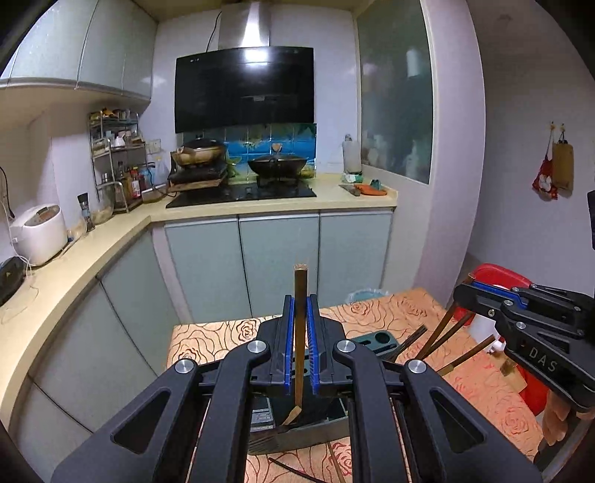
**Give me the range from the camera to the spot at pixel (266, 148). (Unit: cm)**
137.3 cm, roughly.

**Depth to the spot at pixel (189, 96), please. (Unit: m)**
1.035 m, roughly.

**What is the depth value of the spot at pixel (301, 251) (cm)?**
About 109.7 cm.

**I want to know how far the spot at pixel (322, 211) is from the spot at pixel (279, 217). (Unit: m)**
roughly 0.196 m

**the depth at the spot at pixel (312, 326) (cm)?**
I'd estimate 9.7 cm.

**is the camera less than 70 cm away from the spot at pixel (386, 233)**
No.

